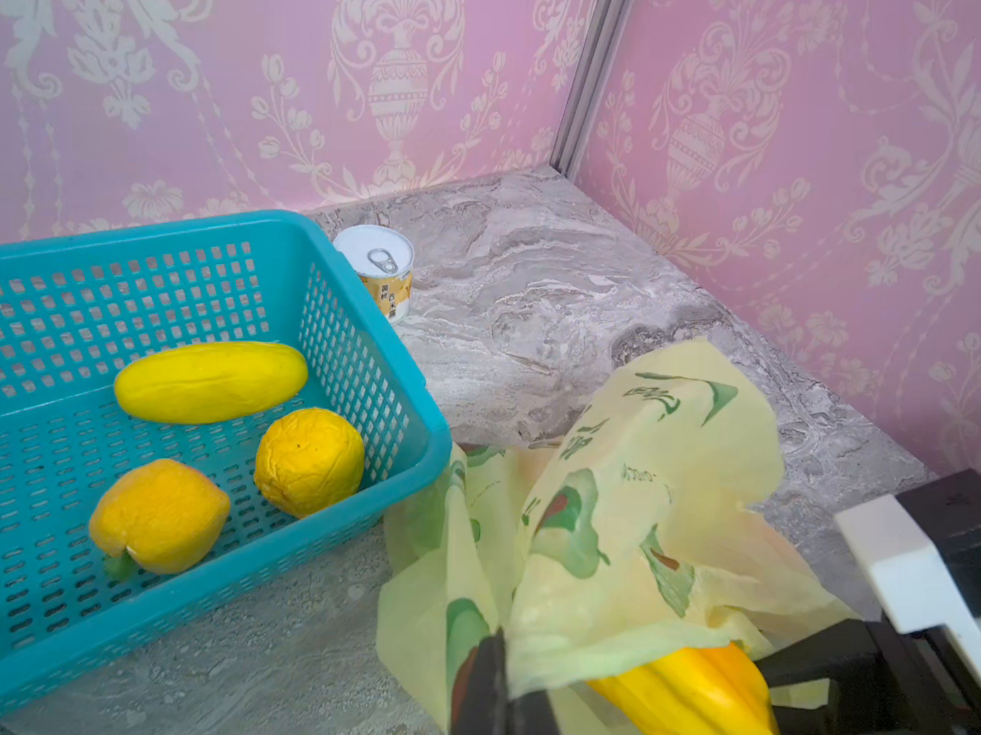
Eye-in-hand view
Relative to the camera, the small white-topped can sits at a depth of 45.8 cm.
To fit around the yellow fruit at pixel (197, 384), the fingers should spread 5.5 cm.
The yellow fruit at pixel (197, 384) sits 33.8 cm from the camera.
